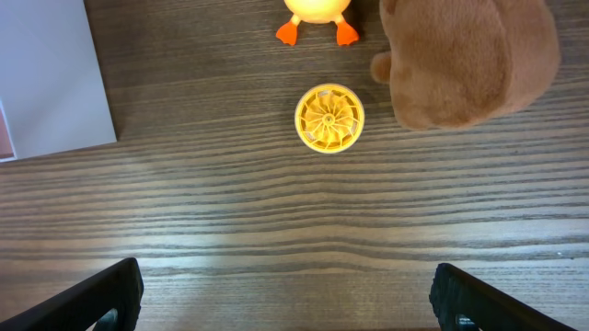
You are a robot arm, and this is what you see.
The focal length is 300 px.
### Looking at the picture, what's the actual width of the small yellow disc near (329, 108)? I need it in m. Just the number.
0.050

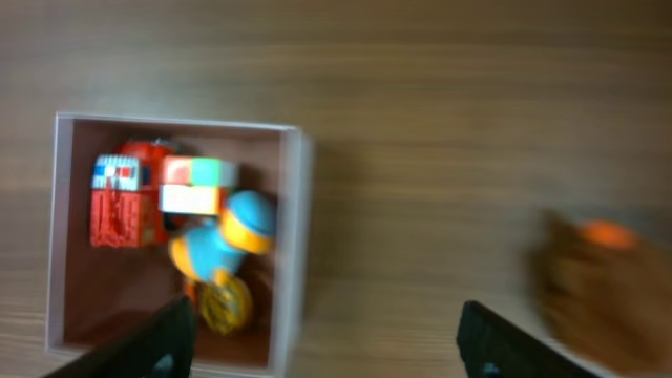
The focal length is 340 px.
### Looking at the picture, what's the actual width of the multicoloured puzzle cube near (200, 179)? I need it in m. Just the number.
0.058

